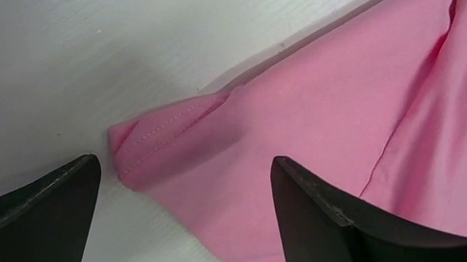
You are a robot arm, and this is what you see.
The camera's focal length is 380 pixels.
What's the distance from my viewpoint to the pink cloth @ (392, 107)? Give it in millimeters. Roughly is fine.
228 millimeters.
From the jaws, how far left or right is the pink cloth @ (392, 107)? Give it in millimeters. Roughly is fine.
Right: 123 millimeters.
